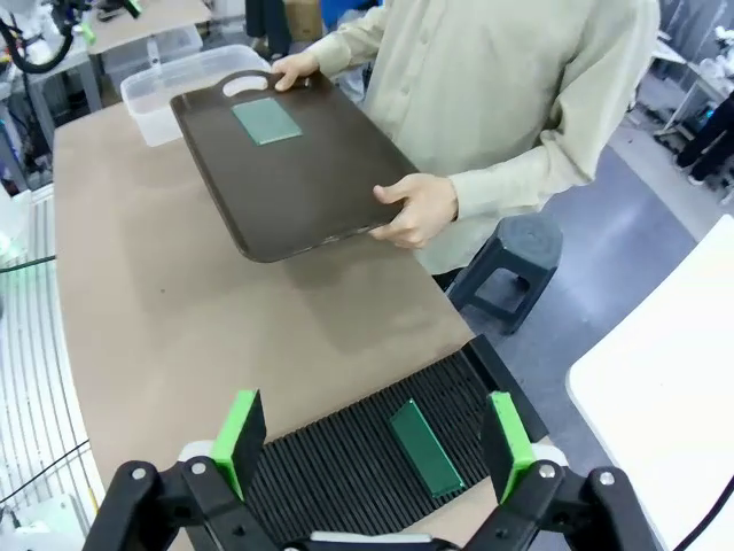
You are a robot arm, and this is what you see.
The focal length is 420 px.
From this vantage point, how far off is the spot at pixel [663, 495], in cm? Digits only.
51.3

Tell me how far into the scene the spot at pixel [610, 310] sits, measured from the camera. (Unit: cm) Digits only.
187.9

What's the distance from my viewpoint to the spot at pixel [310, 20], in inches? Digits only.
101.2

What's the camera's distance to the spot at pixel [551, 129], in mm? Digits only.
557

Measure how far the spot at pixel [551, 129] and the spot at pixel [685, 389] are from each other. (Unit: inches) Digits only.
22.9

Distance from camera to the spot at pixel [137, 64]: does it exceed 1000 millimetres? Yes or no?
yes

